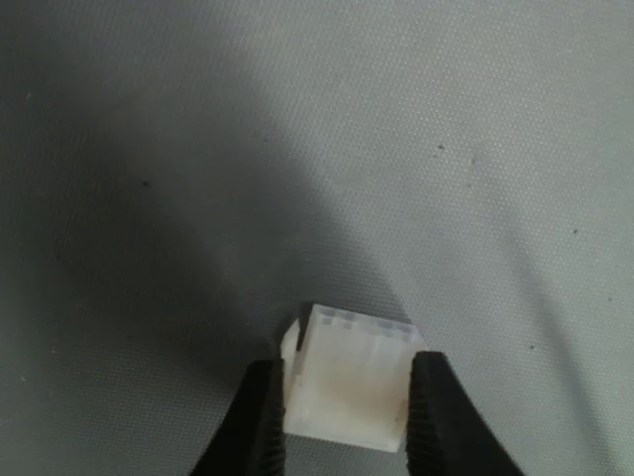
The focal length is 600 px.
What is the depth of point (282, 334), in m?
0.126
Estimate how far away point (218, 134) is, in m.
0.113
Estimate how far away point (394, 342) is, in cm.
12.2
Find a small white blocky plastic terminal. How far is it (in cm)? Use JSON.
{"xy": [347, 379], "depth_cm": 12.1}
